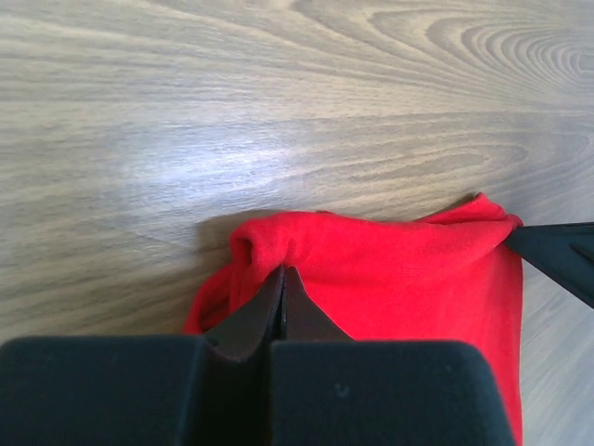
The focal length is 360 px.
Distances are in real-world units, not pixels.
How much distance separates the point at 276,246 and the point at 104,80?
3.10 inches

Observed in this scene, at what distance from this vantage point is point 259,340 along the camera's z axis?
0.07m

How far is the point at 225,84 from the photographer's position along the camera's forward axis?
0.13 meters

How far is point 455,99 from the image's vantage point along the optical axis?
0.22 m

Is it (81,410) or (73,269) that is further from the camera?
(73,269)

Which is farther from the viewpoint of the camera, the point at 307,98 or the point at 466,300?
the point at 466,300

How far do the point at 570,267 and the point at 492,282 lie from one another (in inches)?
1.86

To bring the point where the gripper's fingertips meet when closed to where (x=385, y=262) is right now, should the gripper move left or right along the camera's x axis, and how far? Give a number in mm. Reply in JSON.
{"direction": "right", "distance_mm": 50}

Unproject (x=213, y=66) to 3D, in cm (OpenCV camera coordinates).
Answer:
(-3.1, -5.8, 13.0)

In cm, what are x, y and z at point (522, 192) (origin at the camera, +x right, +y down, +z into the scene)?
(18.5, -2.9, 29.8)

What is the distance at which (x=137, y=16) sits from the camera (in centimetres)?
11.3

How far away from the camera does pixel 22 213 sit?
0.10m

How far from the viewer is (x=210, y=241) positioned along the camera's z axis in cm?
13.8

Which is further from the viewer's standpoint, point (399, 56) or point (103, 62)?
point (399, 56)

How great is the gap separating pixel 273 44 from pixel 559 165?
323mm

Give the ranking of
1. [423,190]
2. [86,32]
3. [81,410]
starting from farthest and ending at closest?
[423,190] → [86,32] → [81,410]

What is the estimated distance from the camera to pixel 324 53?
159 mm

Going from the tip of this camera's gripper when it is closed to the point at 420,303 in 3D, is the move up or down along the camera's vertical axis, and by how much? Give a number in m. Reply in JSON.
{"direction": "down", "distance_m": 0.025}

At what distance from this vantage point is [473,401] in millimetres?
30

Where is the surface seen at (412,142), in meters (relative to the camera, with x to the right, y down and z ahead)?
(0.063, -0.047, 0.203)

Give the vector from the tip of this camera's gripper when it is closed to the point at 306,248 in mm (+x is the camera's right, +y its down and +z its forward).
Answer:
(9, -10, 5)

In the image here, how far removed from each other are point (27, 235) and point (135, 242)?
3.0 cm

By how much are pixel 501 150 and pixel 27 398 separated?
0.30 meters

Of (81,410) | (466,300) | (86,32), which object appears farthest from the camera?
(466,300)

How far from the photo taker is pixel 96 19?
107mm

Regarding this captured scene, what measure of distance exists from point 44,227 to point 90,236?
0.01 m

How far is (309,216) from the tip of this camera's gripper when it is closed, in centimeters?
2.6
